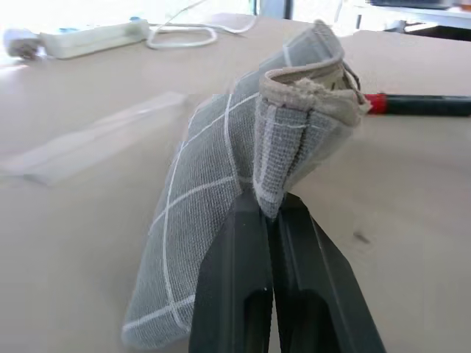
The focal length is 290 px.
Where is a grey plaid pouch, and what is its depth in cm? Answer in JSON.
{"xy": [224, 157], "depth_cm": 11.4}
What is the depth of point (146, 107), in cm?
28.6
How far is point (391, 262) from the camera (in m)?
0.139
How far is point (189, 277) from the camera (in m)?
0.095
